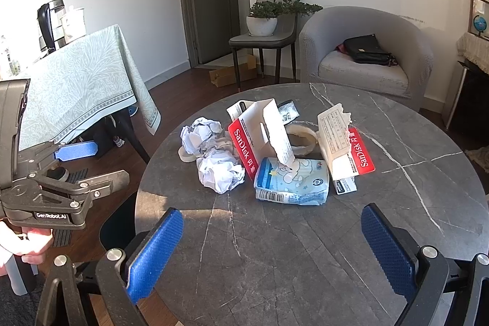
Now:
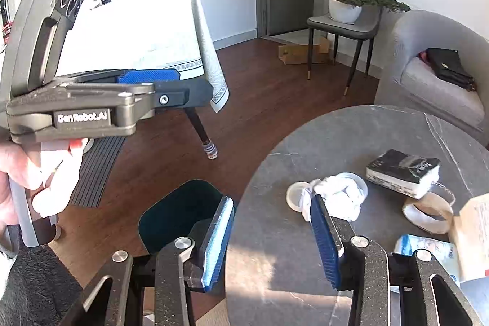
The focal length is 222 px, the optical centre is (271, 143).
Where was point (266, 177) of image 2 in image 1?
[166, 147]
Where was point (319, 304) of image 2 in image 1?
[198, 216]
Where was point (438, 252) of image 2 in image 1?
[304, 167]
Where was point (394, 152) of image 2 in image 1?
hidden
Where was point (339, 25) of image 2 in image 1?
[258, 39]
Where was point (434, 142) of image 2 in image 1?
[314, 100]
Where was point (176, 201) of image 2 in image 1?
[128, 212]
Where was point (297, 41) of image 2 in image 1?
[228, 64]
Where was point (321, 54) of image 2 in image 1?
[250, 70]
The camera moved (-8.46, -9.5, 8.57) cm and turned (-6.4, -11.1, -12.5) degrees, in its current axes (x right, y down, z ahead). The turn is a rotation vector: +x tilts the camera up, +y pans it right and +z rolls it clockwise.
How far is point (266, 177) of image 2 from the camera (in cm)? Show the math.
Same point in image 1: (166, 147)
Lens distortion: too large to triangulate
Depth by eye ~ 24.1 cm
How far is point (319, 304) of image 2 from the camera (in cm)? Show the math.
Same point in image 1: (198, 216)
Lens distortion: too large to triangulate
Depth by eye ~ 14.3 cm
